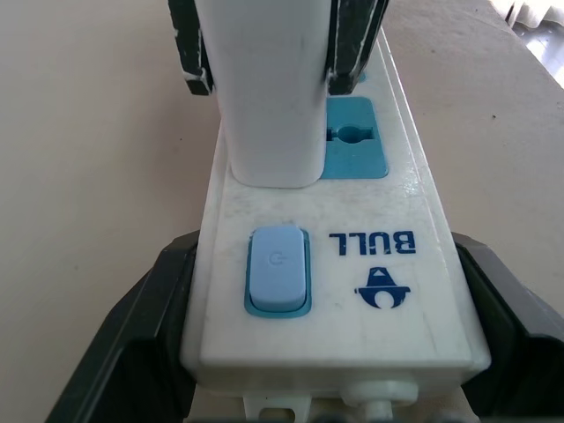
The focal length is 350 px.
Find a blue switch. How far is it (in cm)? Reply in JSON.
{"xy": [277, 293], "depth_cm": 6.8}
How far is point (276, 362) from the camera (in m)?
0.06
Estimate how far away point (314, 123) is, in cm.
7.7
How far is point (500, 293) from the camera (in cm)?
6.6
